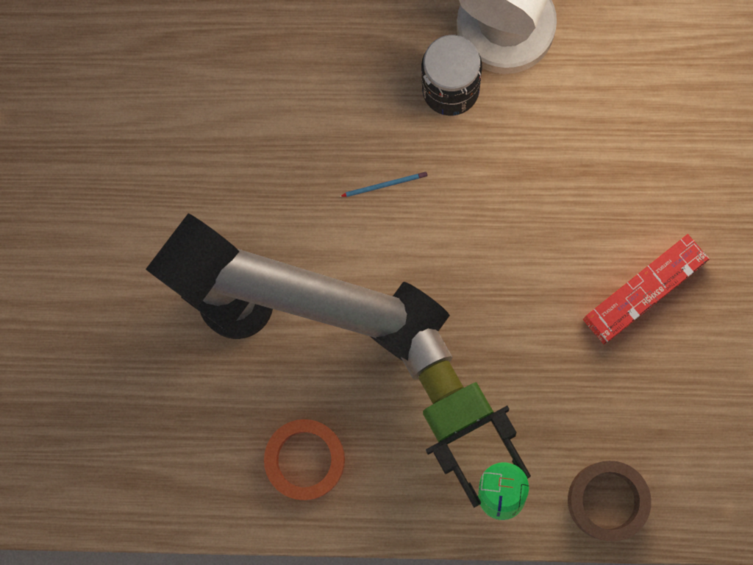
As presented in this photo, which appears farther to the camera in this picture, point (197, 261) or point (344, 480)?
point (344, 480)

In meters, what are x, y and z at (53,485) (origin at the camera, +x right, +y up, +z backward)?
(-0.453, -0.284, -1.778)

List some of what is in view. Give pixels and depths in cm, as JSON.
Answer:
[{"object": "box", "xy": [646, 289], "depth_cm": 174.7}, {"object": "pen", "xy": [384, 184], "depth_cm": 182.3}]

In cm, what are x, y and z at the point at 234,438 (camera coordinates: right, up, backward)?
(-19.9, -21.9, -177.7)

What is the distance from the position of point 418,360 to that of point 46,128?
66.4 cm

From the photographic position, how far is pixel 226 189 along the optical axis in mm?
1840

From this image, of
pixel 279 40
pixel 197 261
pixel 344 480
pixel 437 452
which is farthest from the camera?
pixel 279 40

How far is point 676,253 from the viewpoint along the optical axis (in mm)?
1754

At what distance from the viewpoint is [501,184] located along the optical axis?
5.980 feet

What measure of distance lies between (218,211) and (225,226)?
0.081 feet

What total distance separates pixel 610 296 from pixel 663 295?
0.072 m

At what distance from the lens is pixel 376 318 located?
1651 millimetres

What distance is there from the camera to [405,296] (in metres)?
1.686

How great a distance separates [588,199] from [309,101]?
42.9cm

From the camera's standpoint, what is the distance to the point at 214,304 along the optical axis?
1.644 m

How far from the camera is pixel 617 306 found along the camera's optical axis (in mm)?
1745

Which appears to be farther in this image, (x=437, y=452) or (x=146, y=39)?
(x=146, y=39)

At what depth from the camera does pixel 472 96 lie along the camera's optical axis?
178.6 centimetres
